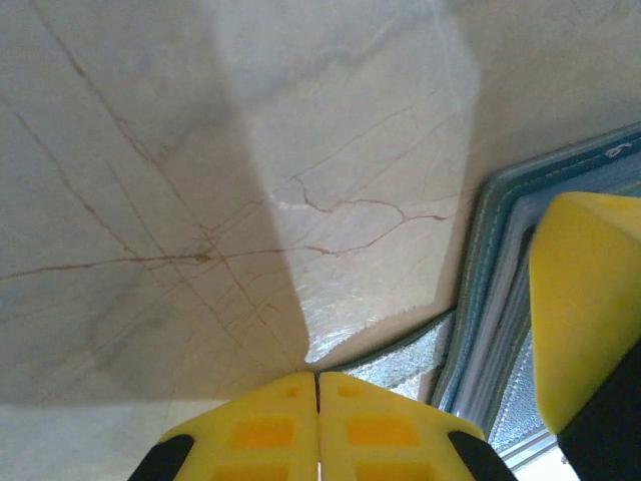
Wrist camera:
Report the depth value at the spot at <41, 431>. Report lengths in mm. Somewhere near 65 millimeters.
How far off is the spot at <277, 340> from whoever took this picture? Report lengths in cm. Somewhere near 8 centimeters.
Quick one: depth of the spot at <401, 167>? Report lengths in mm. It's roughly 72 millimeters from the lens.
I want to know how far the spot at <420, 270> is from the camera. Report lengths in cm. About 9 centimeters.
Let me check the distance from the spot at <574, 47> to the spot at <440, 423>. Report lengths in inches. Roughly 3 inches.
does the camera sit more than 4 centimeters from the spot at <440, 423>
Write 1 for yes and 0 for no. 1
